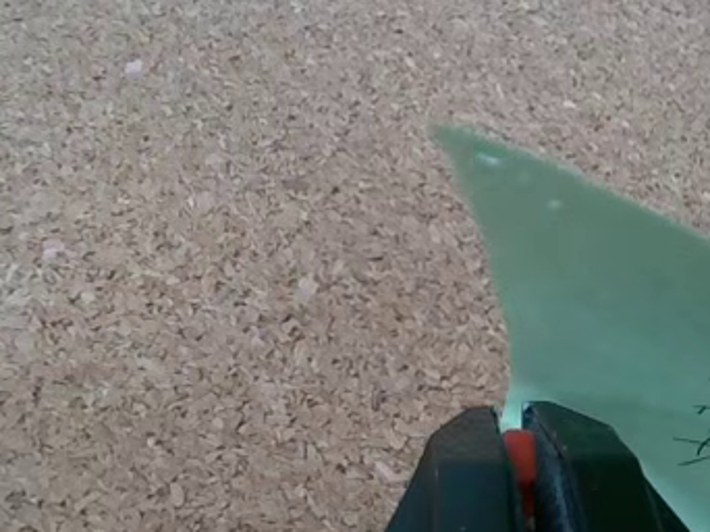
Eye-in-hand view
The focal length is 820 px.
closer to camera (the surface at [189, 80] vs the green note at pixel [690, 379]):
green note at pixel [690, 379]
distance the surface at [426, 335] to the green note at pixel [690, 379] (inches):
1.5
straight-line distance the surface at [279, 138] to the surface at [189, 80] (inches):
0.9
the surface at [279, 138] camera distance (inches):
5.7
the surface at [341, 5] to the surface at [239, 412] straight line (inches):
3.6
